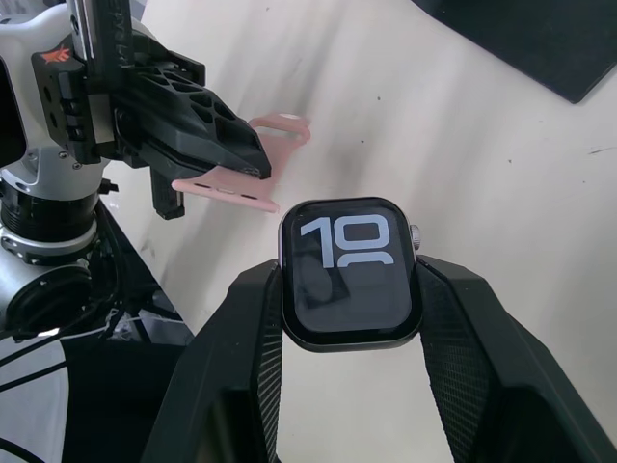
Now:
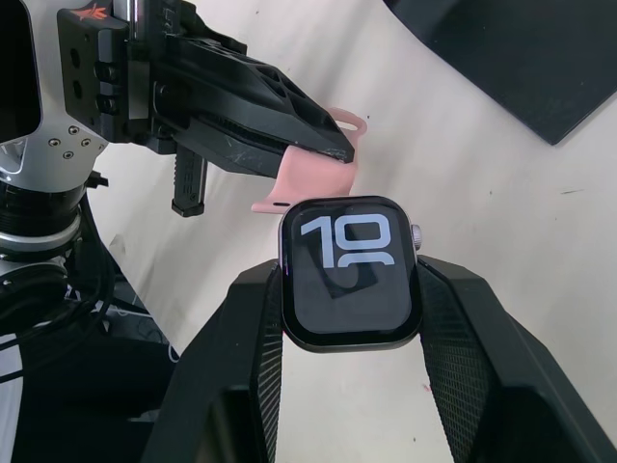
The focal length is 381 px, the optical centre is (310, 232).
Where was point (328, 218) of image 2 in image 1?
moved
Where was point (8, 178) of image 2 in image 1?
[27, 190]
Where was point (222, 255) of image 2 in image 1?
[229, 253]
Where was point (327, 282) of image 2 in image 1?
moved
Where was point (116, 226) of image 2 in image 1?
[139, 228]
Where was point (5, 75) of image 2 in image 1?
[4, 109]
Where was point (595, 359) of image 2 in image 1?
[558, 348]
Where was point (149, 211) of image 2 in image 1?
hidden
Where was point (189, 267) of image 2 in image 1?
[201, 265]
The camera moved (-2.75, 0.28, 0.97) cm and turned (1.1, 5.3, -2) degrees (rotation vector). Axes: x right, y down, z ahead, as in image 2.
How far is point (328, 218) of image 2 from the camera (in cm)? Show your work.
Match in image 1: it moved, so can't triangulate
Depth ≈ 10.0 cm
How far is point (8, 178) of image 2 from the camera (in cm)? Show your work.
Match in image 1: (27, 190)
Lens distortion: too large to triangulate
Depth ≈ 20.4 cm
